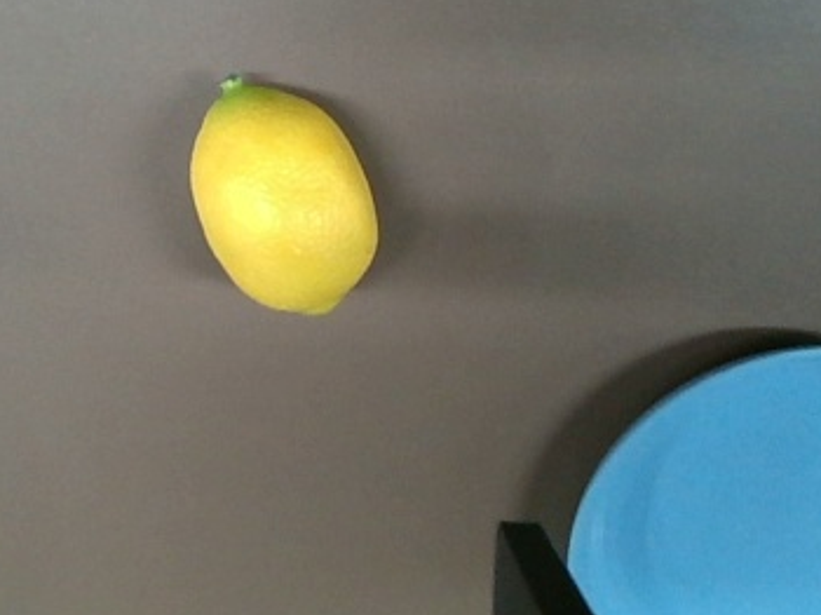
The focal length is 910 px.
If the hand sits mid-frame, which side of it, left or right, has less room to spare because of the lemon? Answer: left
From which side should air be blown at the lemon to move it toward the photo's middle, left or right? Answer: left
